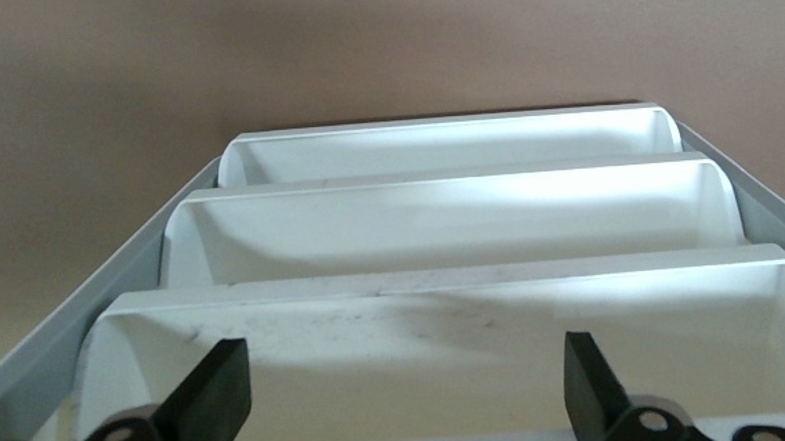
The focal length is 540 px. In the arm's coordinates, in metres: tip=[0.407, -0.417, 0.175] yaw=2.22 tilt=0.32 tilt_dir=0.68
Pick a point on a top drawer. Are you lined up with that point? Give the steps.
Top drawer: at (440, 338)
Spot straight below the gripper: (410, 346)
Error right in the image ≈ 0.009 m
Error up in the image ≈ -0.022 m
Image right, in the arm's axes = (cos(yaw), sin(yaw)) = (cos(2.22), sin(2.22)) = (-0.605, 0.797)
Image up, in the arm's axes = (-sin(yaw), cos(yaw)) = (-0.797, -0.605)
Move = error right · image right + error up · image up = 0.009 · (-0.605, 0.797) + (-0.022) · (-0.797, -0.605) = (0.012, 0.020) m
Goal = tip + move = (0.407, -0.417) + (0.012, 0.020) = (0.419, -0.397) m
Distance to move = √(0.012² + 0.020²) = 0.023 m
Lined up (within 0.02 m)? 0.023 ≥ 0.02, so no
